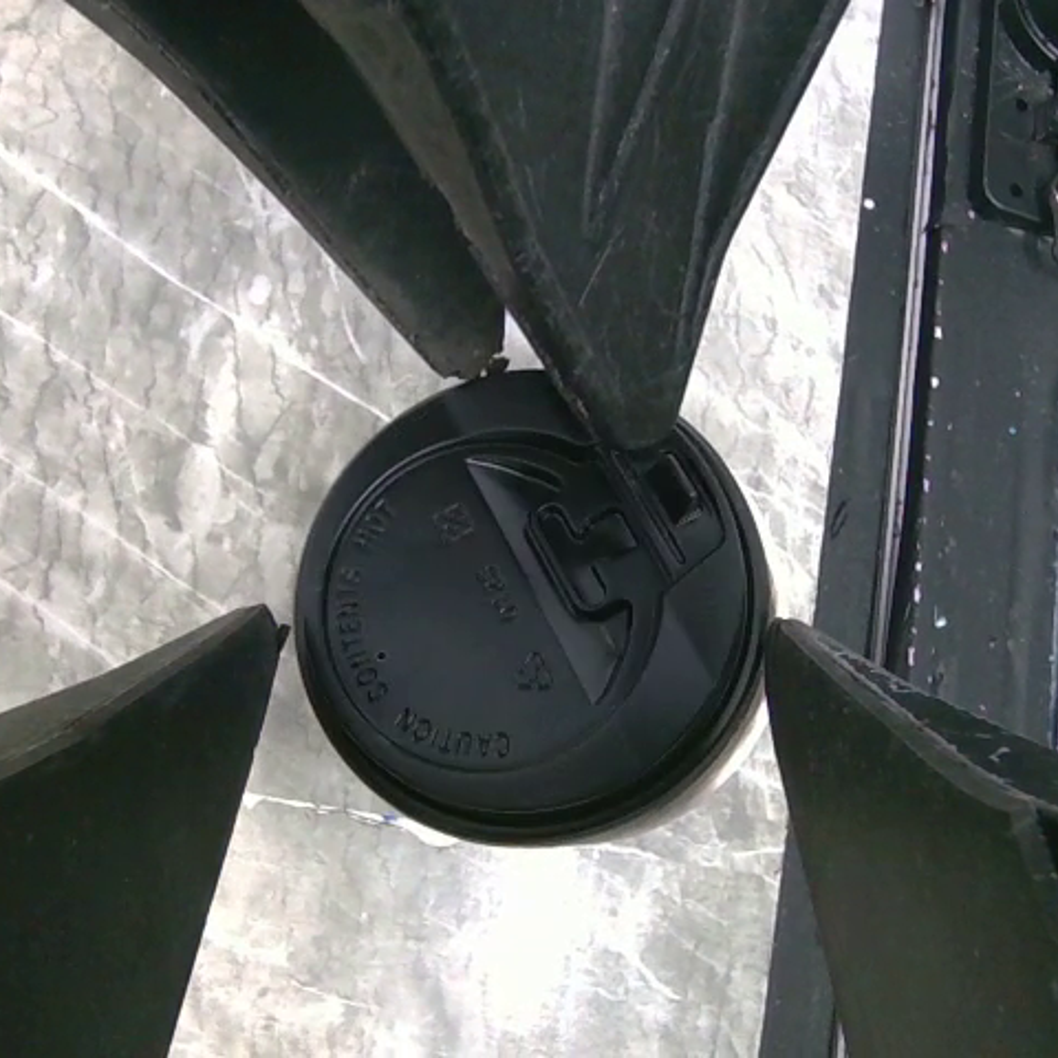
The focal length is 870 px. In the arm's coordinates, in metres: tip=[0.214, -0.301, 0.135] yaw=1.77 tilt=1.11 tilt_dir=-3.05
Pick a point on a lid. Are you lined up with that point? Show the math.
Lid: pixel (532, 616)
Where the gripper would land if it went straight down: (516, 637)
Error right in the picture ~ 0.002 m
Error up in the picture ~ 0.004 m
Picture right, in the arm's axes = (cos(yaw), sin(yaw)) = (cos(1.77), sin(1.77)) = (-0.198, 0.980)
Picture up, in the arm's axes = (-sin(yaw), cos(yaw)) = (-0.980, -0.198)
Move = error right * picture right + error up * picture up = 0.002 * (-0.198, 0.980) + 0.004 * (-0.980, -0.198) = (-0.004, 0.001) m
New position = tip + move = (0.214, -0.301) + (-0.004, 0.001) = (0.210, -0.300) m
Distance to move = sqrt((-0.004)**2 + 0.001**2) = 0.004 m
Lined up (within 0.02 m)? 0.004 < 0.02, so yes
